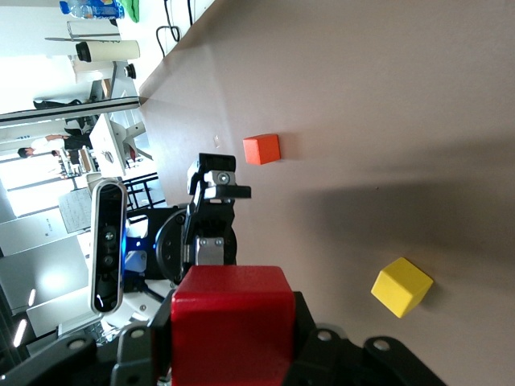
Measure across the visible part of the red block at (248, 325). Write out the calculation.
Physical span ≈ 4.8 cm
Edges: (172, 325), (293, 325)
Apparent span = 293 - 172 = 121 px
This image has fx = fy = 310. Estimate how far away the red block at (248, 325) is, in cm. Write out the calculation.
Depth = focal length × physical span / apparent span = 310 × 4.8 / 121 = 12.3 cm
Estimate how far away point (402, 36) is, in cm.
34.5
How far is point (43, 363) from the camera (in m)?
0.10
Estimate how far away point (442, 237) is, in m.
0.37
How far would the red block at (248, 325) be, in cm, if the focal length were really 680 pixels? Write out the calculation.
Depth = focal length × physical span / apparent span = 680 × 4.8 / 121 = 27.0 cm
